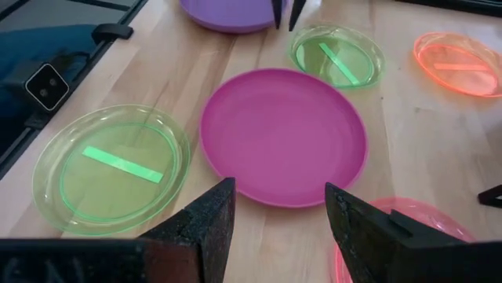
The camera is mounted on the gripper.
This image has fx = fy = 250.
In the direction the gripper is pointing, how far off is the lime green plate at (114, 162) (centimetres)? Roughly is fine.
Around 16 centimetres
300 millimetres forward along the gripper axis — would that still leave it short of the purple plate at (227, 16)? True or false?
True
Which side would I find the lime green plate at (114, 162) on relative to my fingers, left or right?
Left
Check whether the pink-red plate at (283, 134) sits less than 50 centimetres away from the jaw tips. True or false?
True
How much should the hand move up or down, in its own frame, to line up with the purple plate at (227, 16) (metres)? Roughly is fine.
0.11 metres up
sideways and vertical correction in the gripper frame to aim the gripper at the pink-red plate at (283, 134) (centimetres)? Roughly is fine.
3 centimetres to the right, then 4 centimetres down
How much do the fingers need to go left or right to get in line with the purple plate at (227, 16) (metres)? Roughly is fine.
0.05 metres to the left
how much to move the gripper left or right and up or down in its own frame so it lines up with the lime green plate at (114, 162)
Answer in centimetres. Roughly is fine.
17 centimetres to the left, then 6 centimetres down
